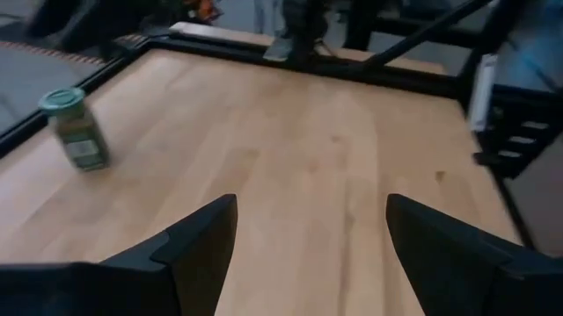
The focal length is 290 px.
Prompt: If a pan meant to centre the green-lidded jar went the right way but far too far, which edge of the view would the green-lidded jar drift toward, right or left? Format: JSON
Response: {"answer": "right"}

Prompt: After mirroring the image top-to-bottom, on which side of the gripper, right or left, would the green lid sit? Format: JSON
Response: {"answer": "left"}

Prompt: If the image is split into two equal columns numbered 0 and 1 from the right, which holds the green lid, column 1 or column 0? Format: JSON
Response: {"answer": "column 1"}

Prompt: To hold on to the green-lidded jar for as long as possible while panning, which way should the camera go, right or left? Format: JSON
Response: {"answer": "left"}

